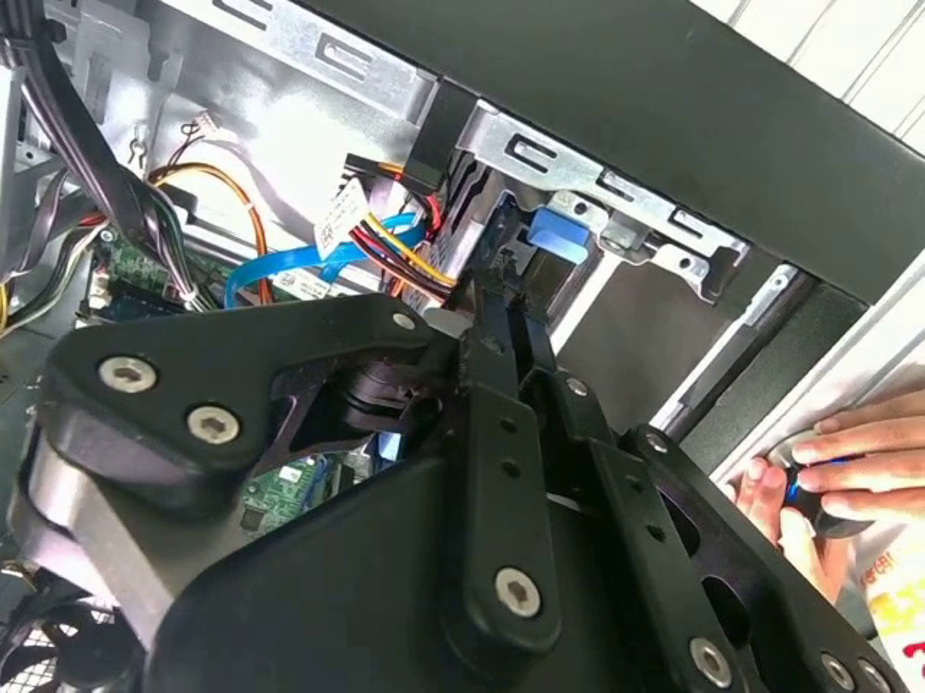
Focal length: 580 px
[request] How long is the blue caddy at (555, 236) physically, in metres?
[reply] 0.017 metres
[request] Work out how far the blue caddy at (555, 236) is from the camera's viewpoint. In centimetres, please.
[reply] 15.3 centimetres
